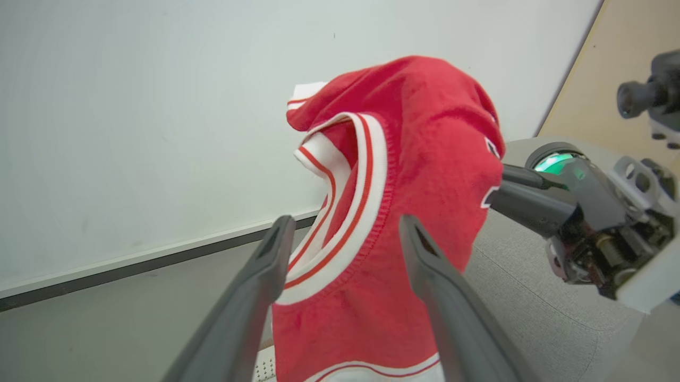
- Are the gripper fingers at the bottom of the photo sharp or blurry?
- Blurry, out of focus
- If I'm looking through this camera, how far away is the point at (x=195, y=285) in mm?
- 718 mm.
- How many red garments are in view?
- There is one red garment in view.
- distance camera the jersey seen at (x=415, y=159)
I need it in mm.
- 136 mm.
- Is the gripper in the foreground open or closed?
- Open
